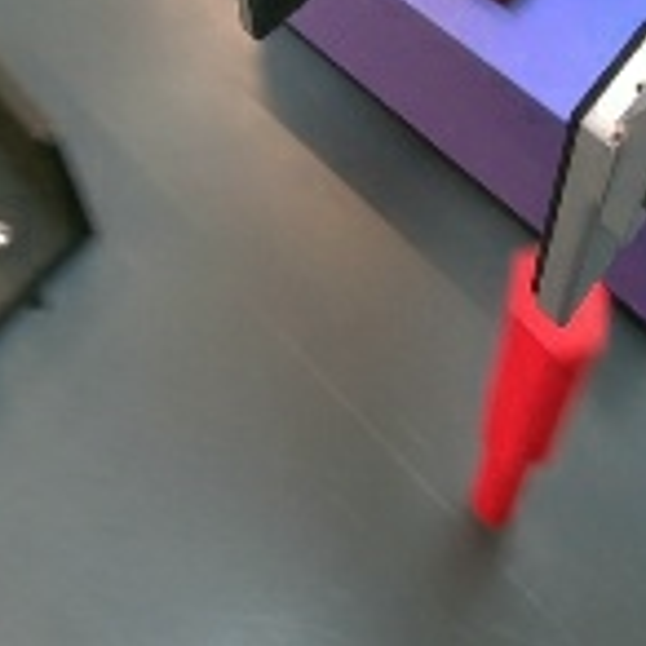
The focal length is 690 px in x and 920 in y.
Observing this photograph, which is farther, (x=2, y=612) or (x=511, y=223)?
(x=511, y=223)

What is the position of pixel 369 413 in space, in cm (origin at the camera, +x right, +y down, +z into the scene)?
(1.8, 2.5, 25.6)

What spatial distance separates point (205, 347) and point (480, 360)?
105 mm

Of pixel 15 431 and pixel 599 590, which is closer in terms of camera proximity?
pixel 599 590

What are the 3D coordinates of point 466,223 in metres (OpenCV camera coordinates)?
(0.061, -0.032, 0.286)

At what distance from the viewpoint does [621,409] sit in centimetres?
25.1

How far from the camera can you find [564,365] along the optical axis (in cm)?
15.4

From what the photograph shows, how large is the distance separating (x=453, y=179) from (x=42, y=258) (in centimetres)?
17.2

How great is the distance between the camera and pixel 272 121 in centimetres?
31.3

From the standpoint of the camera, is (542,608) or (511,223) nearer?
(542,608)

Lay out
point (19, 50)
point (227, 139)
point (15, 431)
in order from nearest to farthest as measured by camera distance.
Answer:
point (15, 431), point (227, 139), point (19, 50)

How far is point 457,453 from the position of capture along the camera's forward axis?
0.248m

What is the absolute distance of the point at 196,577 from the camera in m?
0.237

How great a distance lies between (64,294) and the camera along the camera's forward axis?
0.283m

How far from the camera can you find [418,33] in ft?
0.875

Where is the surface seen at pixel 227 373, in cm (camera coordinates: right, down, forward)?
(-3.5, 1.4, 26.6)

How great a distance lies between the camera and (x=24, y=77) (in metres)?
0.332

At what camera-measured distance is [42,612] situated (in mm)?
236

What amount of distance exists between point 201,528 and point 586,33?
0.642ft

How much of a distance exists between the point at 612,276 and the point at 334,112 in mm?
133

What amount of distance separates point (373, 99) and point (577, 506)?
161 mm

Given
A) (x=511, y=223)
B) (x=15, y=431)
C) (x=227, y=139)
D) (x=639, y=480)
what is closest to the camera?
(x=639, y=480)

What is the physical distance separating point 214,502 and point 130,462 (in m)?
0.033
